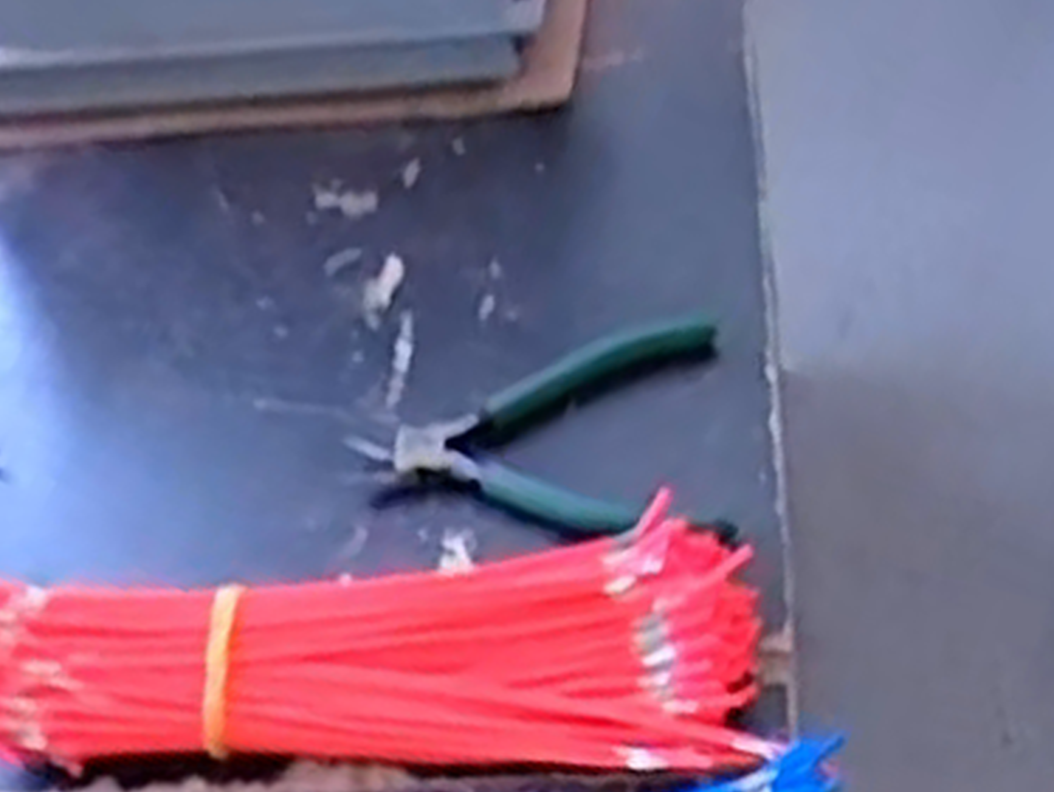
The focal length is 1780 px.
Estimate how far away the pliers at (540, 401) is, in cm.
66.7
